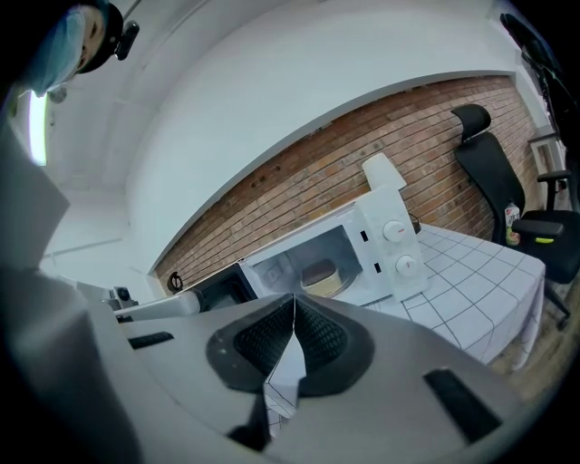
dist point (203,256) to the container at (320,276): 118.3 centimeters
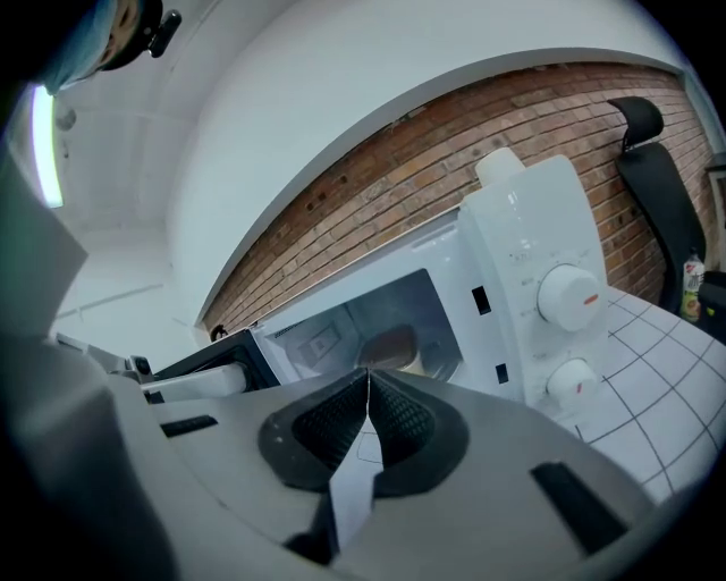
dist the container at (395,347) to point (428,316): 15.0 centimeters
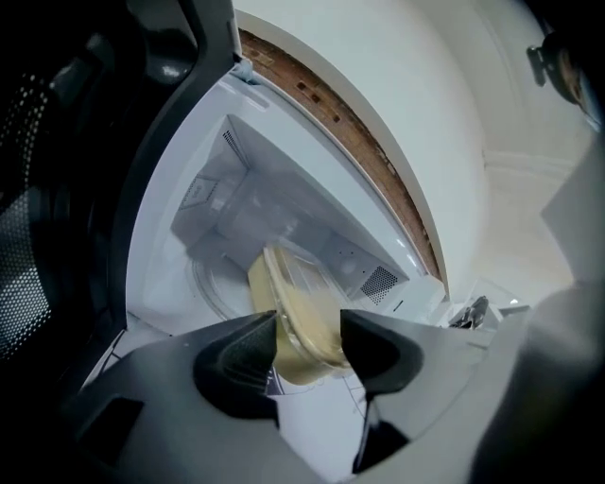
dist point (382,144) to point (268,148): 66.8 centimeters
